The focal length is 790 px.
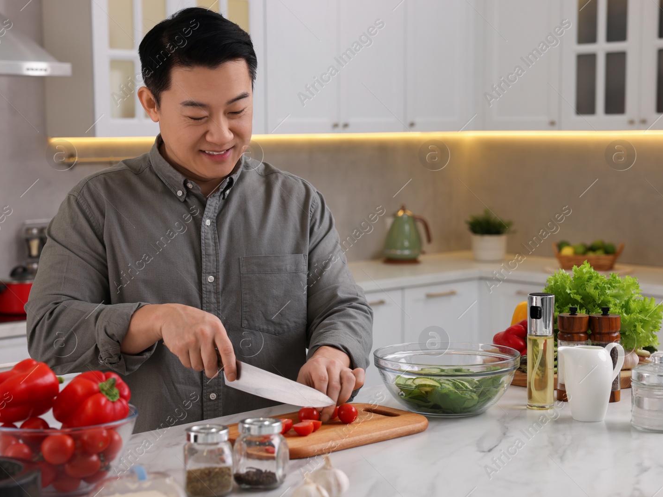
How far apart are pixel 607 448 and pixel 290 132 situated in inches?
91.5

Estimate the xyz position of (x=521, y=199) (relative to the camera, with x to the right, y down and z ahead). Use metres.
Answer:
(1.02, -0.27, 4.24)

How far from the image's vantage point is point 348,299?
5.54 ft

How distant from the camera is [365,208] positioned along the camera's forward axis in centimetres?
406

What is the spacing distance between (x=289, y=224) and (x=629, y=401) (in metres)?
0.79

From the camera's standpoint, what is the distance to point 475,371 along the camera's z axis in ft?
4.54

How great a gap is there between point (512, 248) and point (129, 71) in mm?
2318

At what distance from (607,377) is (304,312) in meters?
0.66

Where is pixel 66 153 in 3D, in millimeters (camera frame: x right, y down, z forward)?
(-1026, -370, 3062)

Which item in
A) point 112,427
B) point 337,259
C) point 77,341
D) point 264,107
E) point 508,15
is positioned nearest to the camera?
point 112,427

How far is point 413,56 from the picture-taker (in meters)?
3.73

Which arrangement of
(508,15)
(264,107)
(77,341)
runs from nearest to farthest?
(77,341) < (264,107) < (508,15)

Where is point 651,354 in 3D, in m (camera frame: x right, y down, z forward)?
(0.69, 0.23, 1.69)

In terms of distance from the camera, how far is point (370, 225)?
4.07m

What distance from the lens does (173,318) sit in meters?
1.29

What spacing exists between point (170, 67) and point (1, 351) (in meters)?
1.41

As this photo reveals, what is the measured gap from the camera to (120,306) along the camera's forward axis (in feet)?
4.62

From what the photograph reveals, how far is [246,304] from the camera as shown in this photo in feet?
5.52

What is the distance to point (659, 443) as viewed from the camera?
1.26m

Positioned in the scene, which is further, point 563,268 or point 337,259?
point 563,268

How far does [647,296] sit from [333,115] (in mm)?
1541

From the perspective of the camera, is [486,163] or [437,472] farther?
[486,163]

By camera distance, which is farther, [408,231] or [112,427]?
[408,231]
